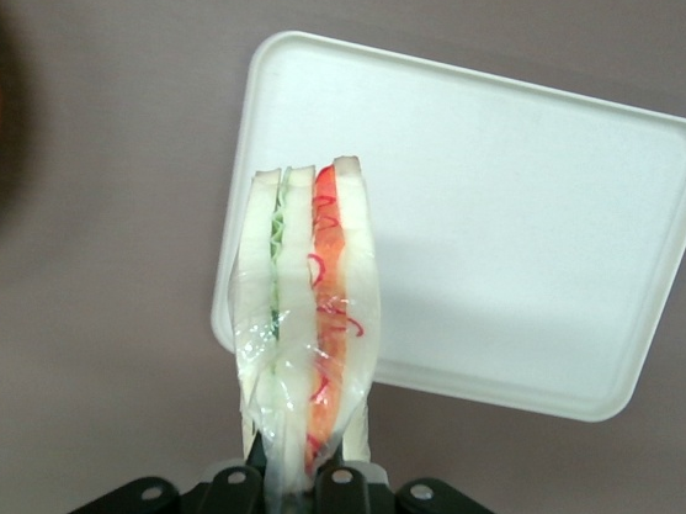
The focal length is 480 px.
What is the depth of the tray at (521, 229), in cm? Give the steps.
Real size ≈ 27.1 cm
Edges: (424, 391), (491, 75)
Size in pixels = √((491 - 424)² + (391 - 75)²) = 323 px
Depth = focal length · real size / size in pixels = 480 · 27.1 / 323 = 40.3 cm
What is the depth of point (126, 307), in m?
0.418
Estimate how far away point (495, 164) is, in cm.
39.0
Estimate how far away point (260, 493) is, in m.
0.113
